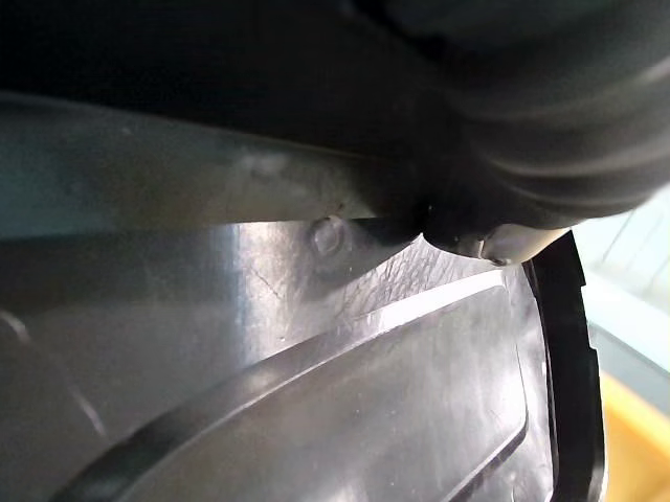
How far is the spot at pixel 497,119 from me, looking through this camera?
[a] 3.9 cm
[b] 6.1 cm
b
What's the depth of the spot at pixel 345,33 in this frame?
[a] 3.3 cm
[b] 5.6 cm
b
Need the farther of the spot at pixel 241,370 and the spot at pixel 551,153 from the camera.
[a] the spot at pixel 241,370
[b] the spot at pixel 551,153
a
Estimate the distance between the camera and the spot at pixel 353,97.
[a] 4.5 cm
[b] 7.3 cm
b
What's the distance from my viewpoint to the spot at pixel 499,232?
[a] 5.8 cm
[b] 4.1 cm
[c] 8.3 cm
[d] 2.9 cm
c
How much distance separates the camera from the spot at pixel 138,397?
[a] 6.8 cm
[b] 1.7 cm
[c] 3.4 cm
a
